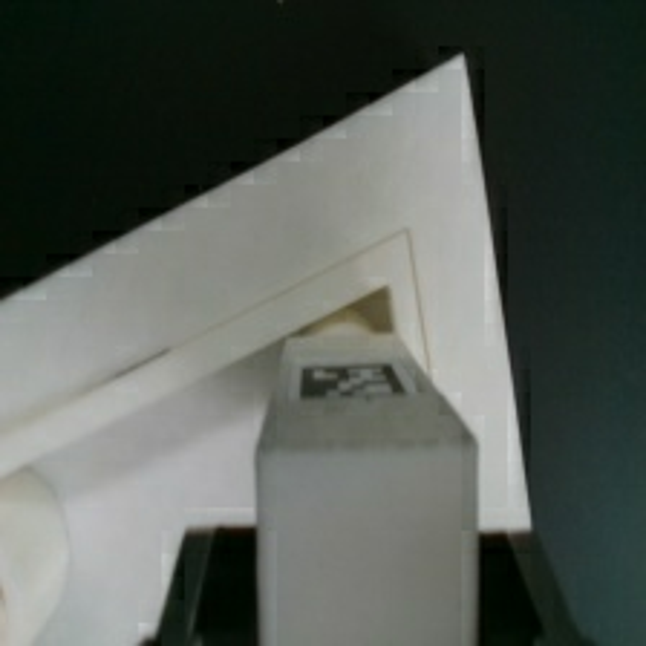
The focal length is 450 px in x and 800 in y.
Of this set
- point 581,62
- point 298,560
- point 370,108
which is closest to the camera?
point 298,560

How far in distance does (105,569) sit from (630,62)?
198mm

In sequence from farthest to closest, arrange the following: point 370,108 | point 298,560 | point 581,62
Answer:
point 581,62
point 370,108
point 298,560

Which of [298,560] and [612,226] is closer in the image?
[298,560]

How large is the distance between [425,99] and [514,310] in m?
0.06

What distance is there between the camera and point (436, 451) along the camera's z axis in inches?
2.44

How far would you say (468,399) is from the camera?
125mm

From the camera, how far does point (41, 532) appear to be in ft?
0.50

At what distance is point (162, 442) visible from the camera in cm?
15.7

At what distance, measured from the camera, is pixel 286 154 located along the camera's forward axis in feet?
0.40

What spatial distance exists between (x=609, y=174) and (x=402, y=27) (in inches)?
2.79

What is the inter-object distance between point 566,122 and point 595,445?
0.199ft

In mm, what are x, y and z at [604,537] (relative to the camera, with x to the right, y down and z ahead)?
(93, 42, 154)

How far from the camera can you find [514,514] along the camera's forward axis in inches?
5.01

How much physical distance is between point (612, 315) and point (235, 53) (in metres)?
0.13

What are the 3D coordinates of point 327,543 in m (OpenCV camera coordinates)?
(0.000, 0.017, 0.062)

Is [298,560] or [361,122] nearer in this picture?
[298,560]

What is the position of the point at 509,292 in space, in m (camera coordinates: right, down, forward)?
(0.059, -0.005, 0.149)

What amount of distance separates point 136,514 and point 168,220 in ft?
0.23

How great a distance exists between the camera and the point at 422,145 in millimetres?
119

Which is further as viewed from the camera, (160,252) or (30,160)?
(30,160)

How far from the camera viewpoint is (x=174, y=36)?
14.7 cm

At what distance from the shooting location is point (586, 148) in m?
0.14
